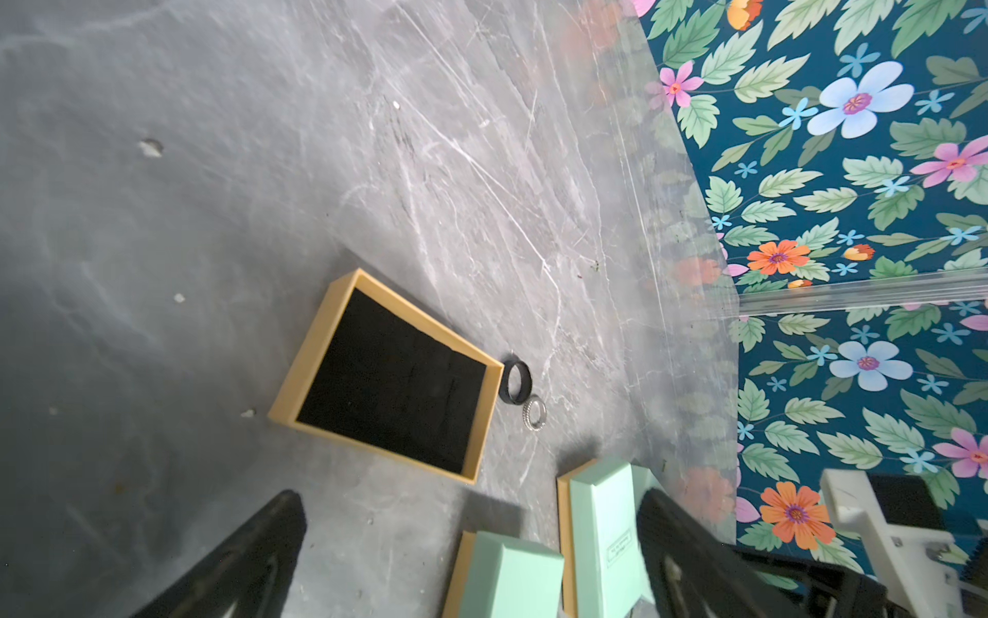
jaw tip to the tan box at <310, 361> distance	62mm
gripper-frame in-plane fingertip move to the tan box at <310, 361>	50mm to the left, then 29mm up
